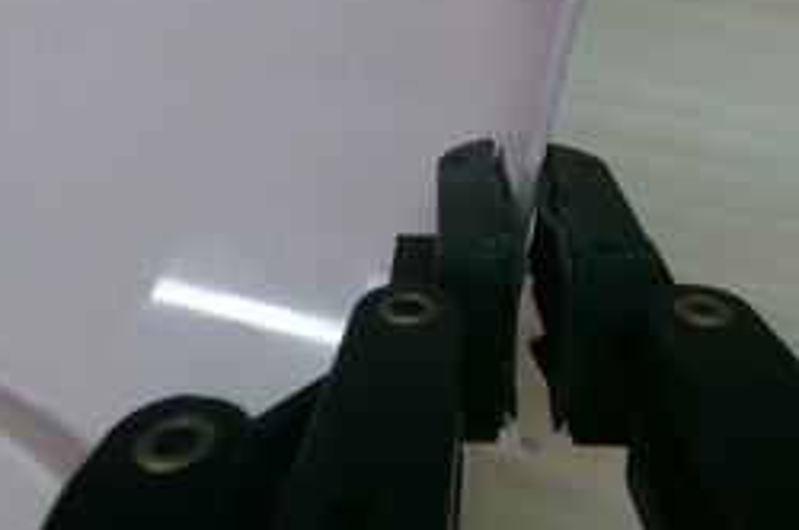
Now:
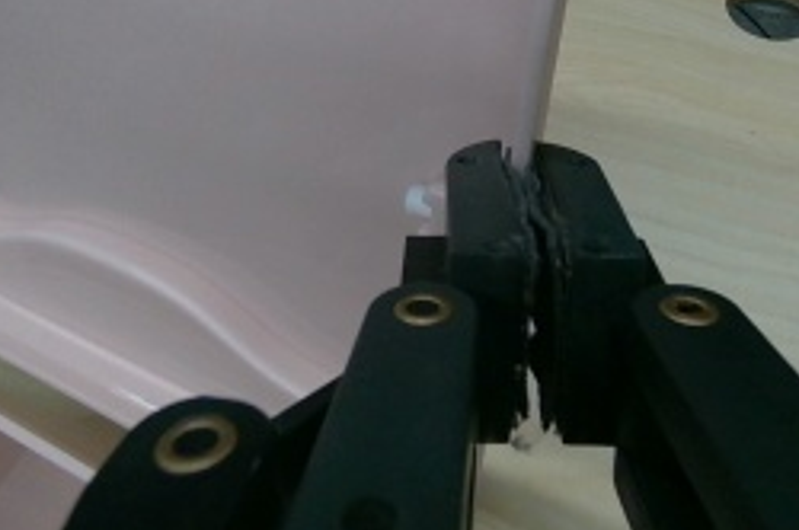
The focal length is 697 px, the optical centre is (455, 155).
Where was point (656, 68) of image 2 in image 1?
out of view
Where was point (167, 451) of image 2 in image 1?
on the gripper
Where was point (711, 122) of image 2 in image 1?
out of view
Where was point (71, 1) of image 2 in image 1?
out of view
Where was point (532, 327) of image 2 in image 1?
on the gripper
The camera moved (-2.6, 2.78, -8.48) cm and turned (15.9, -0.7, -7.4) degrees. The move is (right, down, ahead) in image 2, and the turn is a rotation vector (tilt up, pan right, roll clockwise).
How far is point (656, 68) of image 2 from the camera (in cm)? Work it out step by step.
Same point in image 1: out of view, so can't triangulate
Estimated depth ≈ 36.6 cm
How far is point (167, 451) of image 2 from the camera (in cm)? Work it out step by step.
Same point in image 1: it moves with the camera, so can't triangulate
Estimated depth ≈ 5.5 cm
